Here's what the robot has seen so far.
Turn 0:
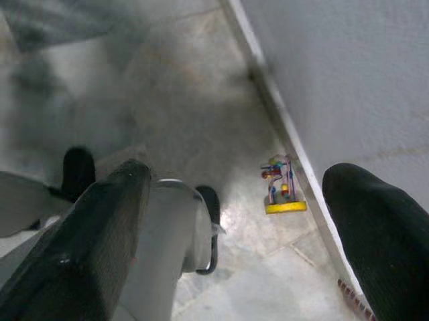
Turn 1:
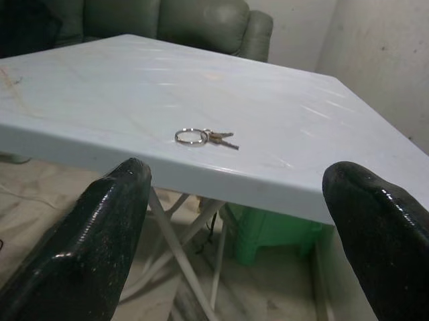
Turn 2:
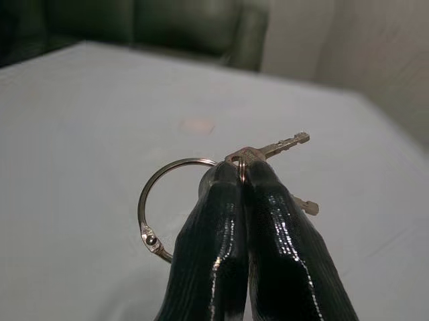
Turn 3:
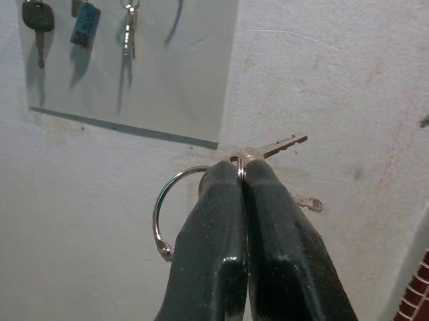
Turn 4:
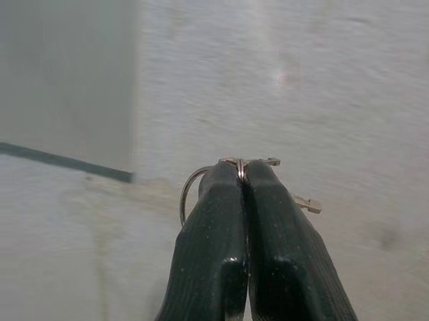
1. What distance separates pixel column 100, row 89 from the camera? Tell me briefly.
Maybe 7.0 inches.
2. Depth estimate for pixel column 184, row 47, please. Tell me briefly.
I'd estimate 6.2 inches.
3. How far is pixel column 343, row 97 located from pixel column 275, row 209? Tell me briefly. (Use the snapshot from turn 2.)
About 34.1 inches, straight-line.
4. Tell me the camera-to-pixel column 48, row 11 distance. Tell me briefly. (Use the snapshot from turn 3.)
Around 13.4 inches.
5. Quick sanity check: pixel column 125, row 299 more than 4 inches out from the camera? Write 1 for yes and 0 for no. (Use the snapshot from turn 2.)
1
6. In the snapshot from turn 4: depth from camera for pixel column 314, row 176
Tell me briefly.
6.8 inches or so.
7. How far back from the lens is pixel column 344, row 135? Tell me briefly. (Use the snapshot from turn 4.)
Roughly 6.2 inches from the viewpoint.
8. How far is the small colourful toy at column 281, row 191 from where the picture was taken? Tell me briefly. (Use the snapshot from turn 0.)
I'd say 24.4 inches.
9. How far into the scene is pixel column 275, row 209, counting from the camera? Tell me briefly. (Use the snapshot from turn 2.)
Roughly 2.6 inches.
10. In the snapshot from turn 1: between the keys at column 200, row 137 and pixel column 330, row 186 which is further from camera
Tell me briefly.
I think the keys at column 200, row 137.
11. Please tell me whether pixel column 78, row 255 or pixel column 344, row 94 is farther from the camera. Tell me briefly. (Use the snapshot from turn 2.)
Pixel column 344, row 94 is deeper.
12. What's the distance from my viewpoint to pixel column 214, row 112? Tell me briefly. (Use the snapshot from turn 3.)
I'd estimate 13.9 inches.
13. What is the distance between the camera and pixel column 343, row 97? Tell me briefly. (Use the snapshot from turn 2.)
About 32.3 inches from the camera.
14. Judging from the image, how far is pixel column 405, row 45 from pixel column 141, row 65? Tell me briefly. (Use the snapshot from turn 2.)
Approximately 32.0 inches.
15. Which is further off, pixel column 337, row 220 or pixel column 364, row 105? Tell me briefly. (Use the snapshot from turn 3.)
Pixel column 337, row 220 is further.
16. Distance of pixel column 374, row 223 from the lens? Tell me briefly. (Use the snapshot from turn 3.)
Somewhere near 14.1 inches.
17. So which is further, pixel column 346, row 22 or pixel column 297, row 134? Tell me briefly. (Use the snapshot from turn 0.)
Pixel column 297, row 134.
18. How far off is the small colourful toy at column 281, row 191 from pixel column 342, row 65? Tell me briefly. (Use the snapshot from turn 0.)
About 14.5 inches apart.
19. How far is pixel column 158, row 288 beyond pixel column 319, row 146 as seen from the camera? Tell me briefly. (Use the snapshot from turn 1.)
Pixel column 158, row 288 is 20.4 inches farther back.
